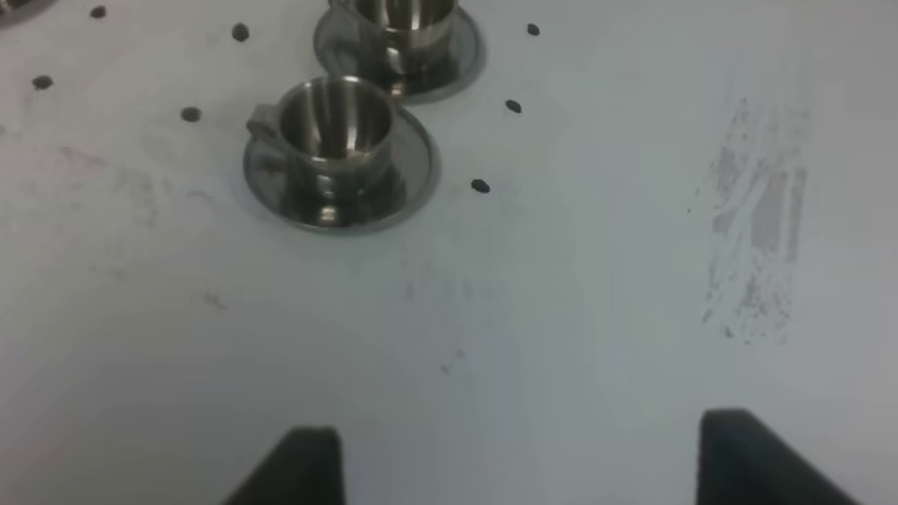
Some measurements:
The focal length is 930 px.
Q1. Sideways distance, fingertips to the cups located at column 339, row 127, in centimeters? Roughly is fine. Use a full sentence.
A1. Relative to the jaws, the side-to-side position of the cups located at column 339, row 127 is 7 cm left.

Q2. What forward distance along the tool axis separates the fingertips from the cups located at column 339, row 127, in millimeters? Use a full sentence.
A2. The forward offset of the cups located at column 339, row 127 from the gripper's fingertips along the gripper's pointing direction is 353 mm.

